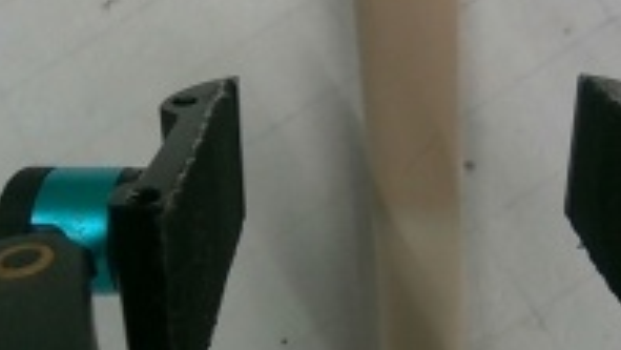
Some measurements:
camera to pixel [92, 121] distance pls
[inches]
It's about 5.7 in away.
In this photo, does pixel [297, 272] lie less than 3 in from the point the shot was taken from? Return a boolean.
false
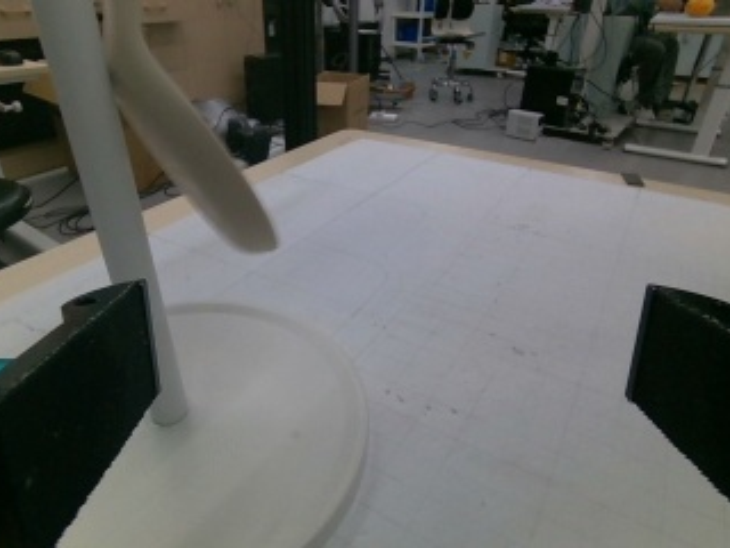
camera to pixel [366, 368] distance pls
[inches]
It's about 12.3 in away.
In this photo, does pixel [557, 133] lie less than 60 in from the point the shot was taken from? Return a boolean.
false
